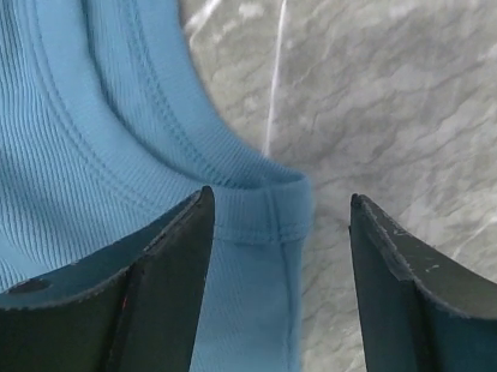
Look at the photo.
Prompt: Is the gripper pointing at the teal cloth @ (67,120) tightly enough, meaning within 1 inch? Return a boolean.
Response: False

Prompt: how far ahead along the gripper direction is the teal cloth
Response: 1.0 inches

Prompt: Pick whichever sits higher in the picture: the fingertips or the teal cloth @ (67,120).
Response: The teal cloth @ (67,120)

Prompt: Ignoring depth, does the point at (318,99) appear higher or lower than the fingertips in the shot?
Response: Higher

